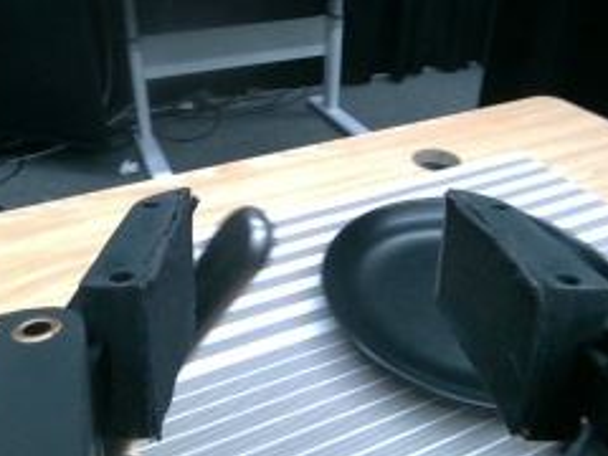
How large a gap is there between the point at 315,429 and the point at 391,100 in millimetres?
2095

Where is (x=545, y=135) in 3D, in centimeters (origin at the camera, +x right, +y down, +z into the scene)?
(27.4, -10.6, 64.1)

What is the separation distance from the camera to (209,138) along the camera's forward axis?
1949 millimetres

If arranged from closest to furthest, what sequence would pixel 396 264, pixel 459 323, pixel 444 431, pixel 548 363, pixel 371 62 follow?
pixel 548 363, pixel 459 323, pixel 444 431, pixel 396 264, pixel 371 62

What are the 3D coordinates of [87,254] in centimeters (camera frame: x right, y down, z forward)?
(-17.9, 2.2, 44.3)

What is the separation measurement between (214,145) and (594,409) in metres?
1.888

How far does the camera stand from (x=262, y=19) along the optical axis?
1.982 metres

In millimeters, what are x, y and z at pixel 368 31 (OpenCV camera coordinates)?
(270, -830, 2312)

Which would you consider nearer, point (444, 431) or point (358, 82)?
point (444, 431)

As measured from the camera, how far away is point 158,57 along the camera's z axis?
5.763 ft

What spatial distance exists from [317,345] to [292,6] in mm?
1849

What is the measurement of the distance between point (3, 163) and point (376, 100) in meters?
1.428

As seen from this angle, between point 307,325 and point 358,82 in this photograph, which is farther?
point 358,82

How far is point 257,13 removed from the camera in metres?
1.958

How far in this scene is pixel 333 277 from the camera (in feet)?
1.300

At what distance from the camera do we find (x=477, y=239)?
0.296 feet

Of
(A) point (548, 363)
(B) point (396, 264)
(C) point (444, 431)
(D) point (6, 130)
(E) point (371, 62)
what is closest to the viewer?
(A) point (548, 363)

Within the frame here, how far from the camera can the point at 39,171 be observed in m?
1.736

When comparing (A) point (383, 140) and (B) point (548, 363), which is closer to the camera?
(B) point (548, 363)

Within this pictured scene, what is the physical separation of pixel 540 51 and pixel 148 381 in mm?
1622

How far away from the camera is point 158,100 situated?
6.911 ft

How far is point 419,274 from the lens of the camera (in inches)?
16.69

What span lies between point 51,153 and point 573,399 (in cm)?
199.3
